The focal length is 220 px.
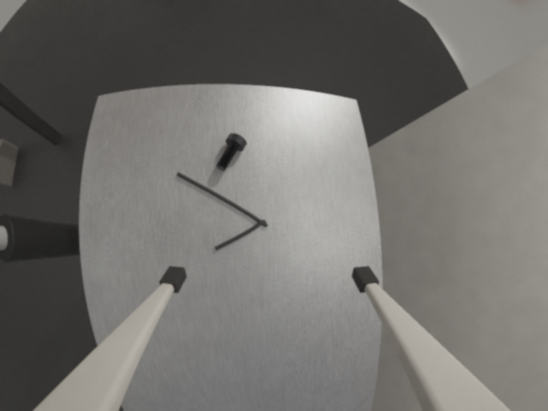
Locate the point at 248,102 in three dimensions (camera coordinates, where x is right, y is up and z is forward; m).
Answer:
(-0.042, 0.171, 0.332)

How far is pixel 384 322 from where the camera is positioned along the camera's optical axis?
0.075 m

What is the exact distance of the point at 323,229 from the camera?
0.333 metres

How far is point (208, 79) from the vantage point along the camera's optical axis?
130.1cm

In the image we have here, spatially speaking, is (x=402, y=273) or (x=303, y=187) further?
(x=402, y=273)

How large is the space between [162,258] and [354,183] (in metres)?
0.327

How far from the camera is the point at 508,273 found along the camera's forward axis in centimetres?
24.0

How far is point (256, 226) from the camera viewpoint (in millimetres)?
301

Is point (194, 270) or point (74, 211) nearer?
point (194, 270)

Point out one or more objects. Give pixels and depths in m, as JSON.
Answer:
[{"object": "bolt", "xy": [232, 147], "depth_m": 0.292}]

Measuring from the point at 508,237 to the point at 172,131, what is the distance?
0.652 m

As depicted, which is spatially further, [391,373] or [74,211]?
[74,211]

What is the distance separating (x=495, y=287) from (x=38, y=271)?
7.141 ft

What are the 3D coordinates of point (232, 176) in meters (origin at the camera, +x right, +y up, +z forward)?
(-0.060, 0.041, 0.309)

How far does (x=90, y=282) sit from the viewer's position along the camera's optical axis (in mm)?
230

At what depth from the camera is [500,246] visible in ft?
0.877

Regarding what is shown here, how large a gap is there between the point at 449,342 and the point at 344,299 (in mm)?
396

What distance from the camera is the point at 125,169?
0.882 ft
